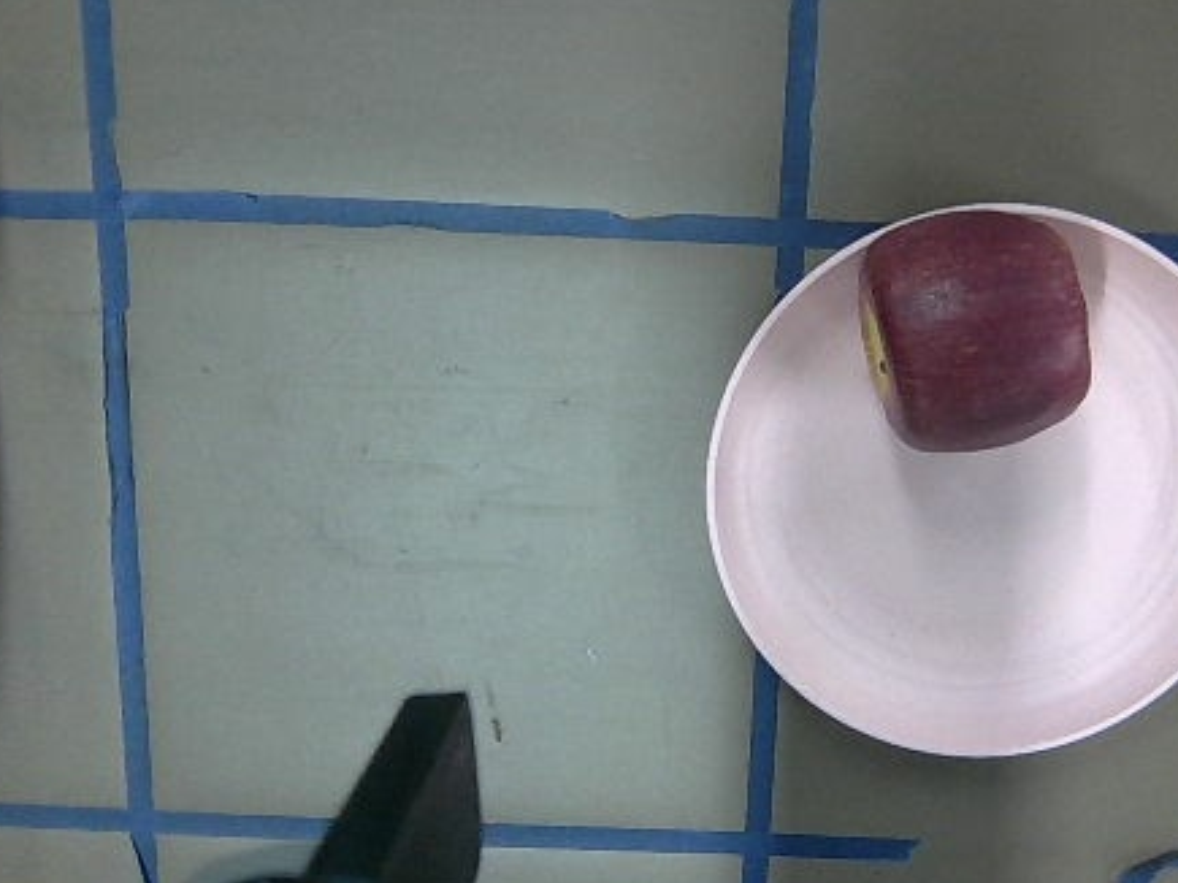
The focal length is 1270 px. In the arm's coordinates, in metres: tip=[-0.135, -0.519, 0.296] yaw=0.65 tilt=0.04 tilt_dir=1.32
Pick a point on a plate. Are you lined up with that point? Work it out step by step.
Plate: pixel (976, 602)
Where the gripper would land: (787, 377)
Gap right in the picture ~ 0.070 m
Gap up in the picture ~ -0.088 m
Picture right, in the arm's axes = (cos(yaw), sin(yaw)) = (cos(0.65), sin(0.65)) = (0.796, 0.605)
Picture up, in the arm's axes = (-sin(yaw), cos(yaw)) = (-0.605, 0.796)
Move = gap right * picture right + gap up * picture up = 0.070 * (0.796, 0.605) + (-0.088) * (-0.605, 0.796) = (0.109, -0.028) m
Goal = tip + move = (-0.135, -0.519) + (0.109, -0.028) = (-0.026, -0.547) m
Distance to move = sqrt(0.109**2 + (-0.028)**2) = 0.113 m
Lined up (within 0.02 m)? 0.113 >= 0.02, so no
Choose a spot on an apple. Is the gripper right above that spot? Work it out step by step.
Apple: pixel (970, 291)
Where the gripper would land: (787, 377)
Gap right in the picture ~ 0.053 m
Gap up in the picture ~ 0.034 m
Picture right, in the arm's axes = (cos(yaw), sin(yaw)) = (cos(0.65), sin(0.65)) = (0.796, 0.605)
Picture up, in the arm's axes = (-sin(yaw), cos(yaw)) = (-0.605, 0.796)
Move = gap right * picture right + gap up * picture up = 0.053 * (0.796, 0.605) + 0.034 * (-0.605, 0.796) = (0.022, 0.059) m
Goal = tip + move = (-0.135, -0.519) + (0.022, 0.059) = (-0.113, -0.460) m
Distance to move = sqrt(0.022**2 + 0.059**2) = 0.063 m
Lined up (within 0.02 m)? 0.063 >= 0.02, so no
